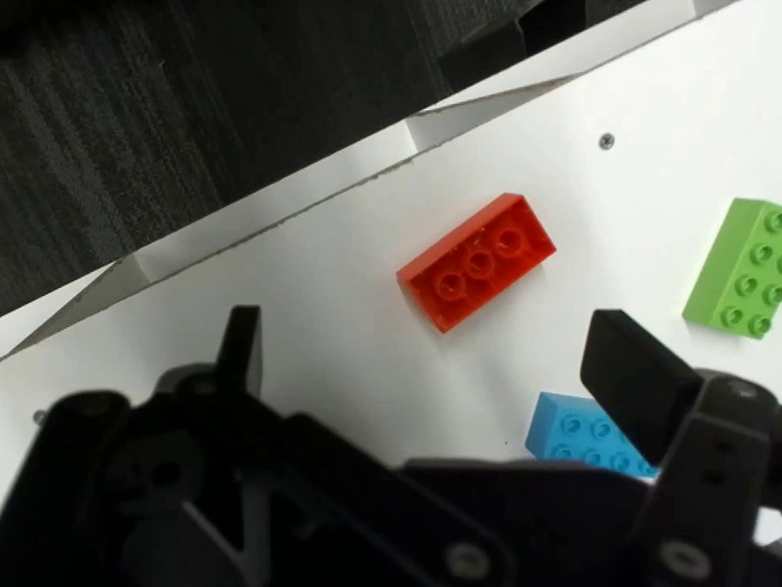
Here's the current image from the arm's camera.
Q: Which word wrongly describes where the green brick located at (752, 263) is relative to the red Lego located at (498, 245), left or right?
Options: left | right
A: left
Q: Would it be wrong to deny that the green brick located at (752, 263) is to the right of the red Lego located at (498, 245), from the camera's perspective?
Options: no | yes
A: yes
